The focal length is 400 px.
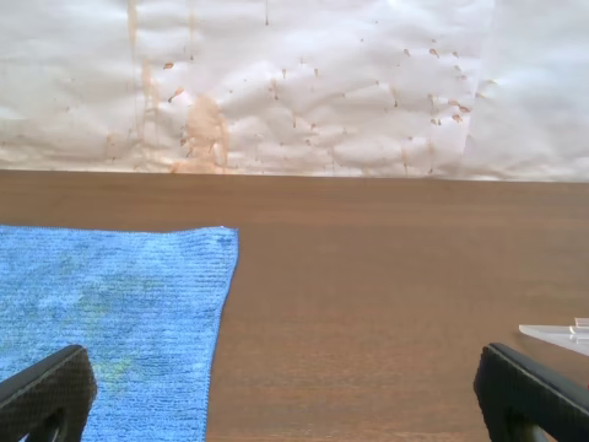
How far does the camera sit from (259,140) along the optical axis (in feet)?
1.965

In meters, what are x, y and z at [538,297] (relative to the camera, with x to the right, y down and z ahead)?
(0.234, 0.074, 0.391)

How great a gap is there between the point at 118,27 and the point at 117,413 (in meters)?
0.480

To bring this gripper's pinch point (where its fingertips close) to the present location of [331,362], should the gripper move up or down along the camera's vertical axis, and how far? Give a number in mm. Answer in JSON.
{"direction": "down", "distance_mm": 74}

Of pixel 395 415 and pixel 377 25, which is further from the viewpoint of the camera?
pixel 377 25

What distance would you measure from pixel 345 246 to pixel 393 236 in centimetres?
6.5

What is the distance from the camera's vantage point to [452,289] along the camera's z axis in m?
0.397

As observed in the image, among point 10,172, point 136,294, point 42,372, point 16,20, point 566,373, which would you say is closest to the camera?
point 42,372

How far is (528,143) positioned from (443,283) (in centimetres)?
34.1

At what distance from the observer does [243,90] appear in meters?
0.565

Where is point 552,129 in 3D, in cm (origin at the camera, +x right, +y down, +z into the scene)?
(38.3, -13.6, 60.6)

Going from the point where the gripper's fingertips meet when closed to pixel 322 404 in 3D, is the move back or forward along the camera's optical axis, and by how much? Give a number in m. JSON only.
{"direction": "forward", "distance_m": 0.182}

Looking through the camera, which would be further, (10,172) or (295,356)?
(10,172)

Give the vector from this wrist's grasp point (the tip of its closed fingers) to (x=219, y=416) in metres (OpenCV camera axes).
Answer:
(-0.046, 0.096, 0.168)

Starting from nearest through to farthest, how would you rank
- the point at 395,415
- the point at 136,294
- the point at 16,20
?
the point at 395,415 < the point at 136,294 < the point at 16,20

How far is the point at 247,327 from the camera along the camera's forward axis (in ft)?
1.112

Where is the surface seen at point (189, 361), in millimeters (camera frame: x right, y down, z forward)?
(-80, 107, 299)

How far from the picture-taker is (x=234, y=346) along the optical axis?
0.319 m

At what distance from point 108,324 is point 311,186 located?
0.350 m

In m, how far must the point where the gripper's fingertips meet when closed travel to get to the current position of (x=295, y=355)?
0.230

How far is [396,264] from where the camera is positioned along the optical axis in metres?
0.428

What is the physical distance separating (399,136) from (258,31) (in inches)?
9.91

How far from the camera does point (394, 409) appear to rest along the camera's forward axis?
10.96 inches

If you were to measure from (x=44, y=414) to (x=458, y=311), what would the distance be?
1.167ft

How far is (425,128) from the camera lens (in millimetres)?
596

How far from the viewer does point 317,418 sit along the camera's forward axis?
0.885 feet

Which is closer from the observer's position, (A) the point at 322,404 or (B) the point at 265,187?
(A) the point at 322,404
